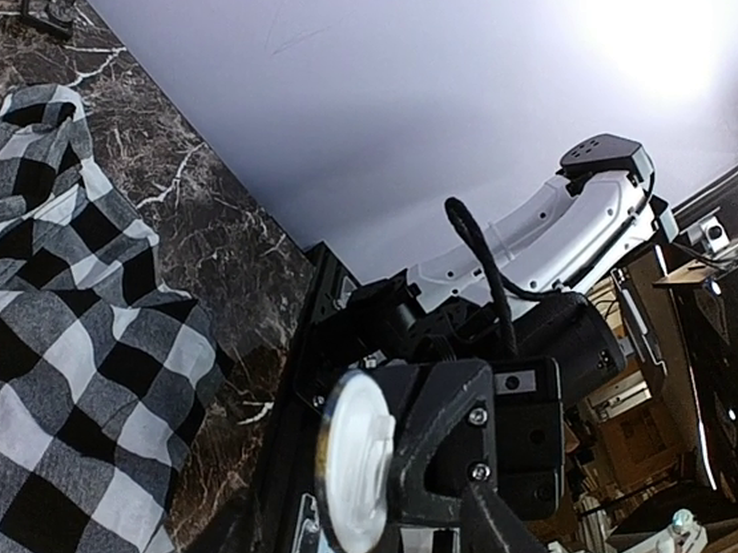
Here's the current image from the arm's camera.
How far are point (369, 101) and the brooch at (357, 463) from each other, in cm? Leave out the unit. 58.2
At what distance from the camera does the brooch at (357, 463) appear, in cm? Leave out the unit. 9.0
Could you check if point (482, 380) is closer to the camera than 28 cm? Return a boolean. true
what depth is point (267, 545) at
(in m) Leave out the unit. 0.323
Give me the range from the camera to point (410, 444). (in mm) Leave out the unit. 113
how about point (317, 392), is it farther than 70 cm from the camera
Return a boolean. false
